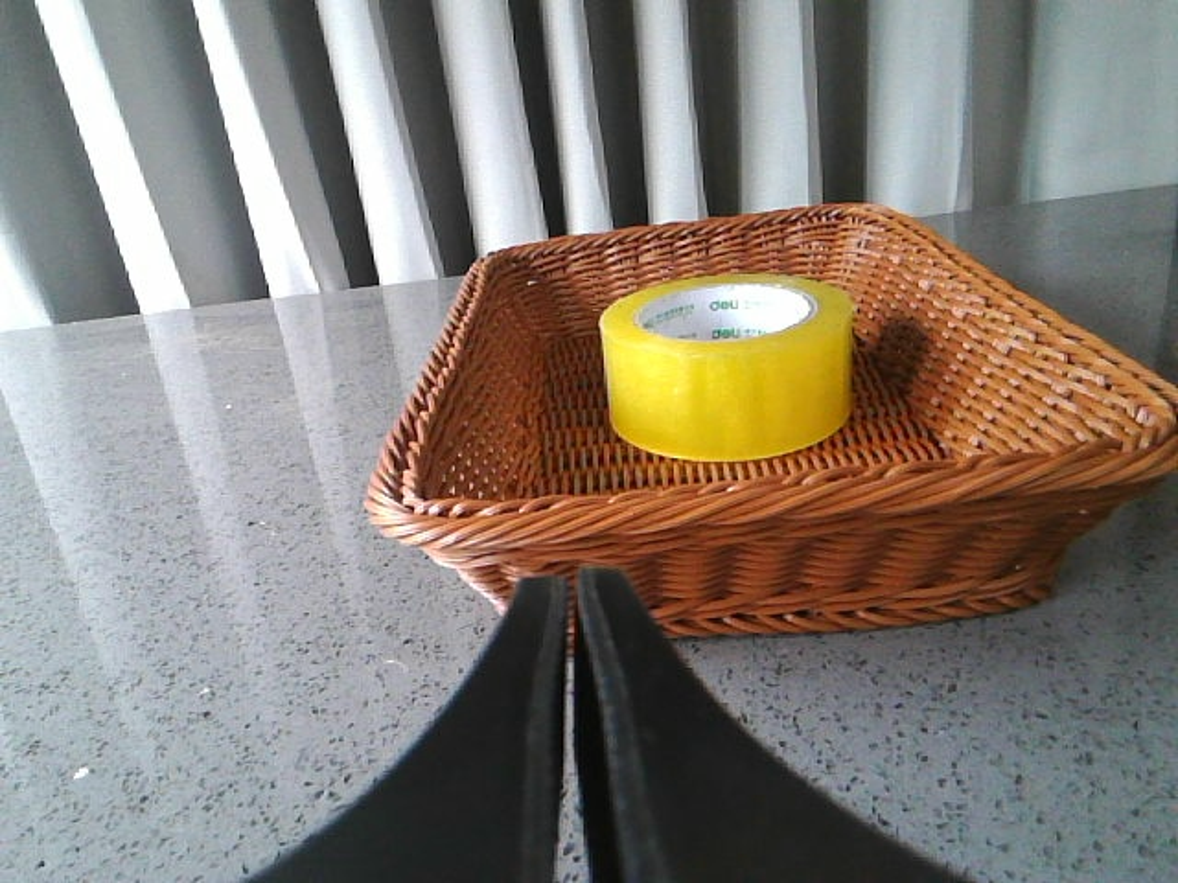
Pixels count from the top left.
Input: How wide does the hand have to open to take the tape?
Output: 10.6 centimetres.
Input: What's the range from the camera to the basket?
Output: 33.9 centimetres.
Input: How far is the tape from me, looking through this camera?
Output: 36.5 centimetres.
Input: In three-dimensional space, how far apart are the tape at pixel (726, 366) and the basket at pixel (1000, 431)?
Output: 10.5 centimetres.
